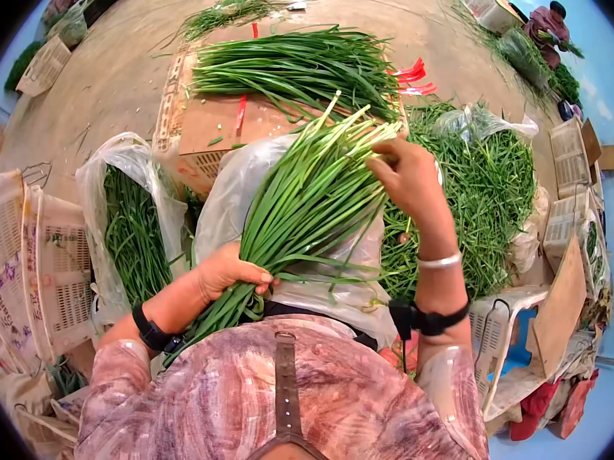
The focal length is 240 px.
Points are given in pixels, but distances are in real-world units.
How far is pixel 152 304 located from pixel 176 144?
1.119 ft

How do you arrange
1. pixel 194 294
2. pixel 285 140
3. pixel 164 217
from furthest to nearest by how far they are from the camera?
pixel 164 217 > pixel 285 140 > pixel 194 294

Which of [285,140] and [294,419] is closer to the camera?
[294,419]

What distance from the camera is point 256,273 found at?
28.9 cm

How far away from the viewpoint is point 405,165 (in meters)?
0.24

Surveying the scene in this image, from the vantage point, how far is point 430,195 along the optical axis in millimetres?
223

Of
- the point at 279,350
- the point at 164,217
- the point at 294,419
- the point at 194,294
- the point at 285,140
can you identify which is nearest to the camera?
the point at 294,419

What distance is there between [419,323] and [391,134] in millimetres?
286

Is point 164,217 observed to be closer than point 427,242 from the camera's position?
No

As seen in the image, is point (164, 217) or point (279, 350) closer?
point (279, 350)

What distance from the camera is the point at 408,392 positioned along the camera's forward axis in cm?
18.3

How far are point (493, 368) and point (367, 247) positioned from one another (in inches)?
26.90

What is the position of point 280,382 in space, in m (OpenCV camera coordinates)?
(-0.026, 0.138, 0.180)

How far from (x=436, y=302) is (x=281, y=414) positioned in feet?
0.73

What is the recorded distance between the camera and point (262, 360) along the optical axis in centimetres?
20.3

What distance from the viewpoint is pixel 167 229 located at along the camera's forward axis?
1.617 ft

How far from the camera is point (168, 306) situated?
26.4 cm

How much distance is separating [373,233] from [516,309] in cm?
57.6

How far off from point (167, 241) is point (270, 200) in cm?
35.3

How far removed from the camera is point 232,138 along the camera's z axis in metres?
0.42

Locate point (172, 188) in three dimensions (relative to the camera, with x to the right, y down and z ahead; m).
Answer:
(-0.380, -0.118, 0.580)

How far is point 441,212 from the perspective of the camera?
22.9 centimetres

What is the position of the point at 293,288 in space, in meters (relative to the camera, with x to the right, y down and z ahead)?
(-0.021, 0.088, 0.349)
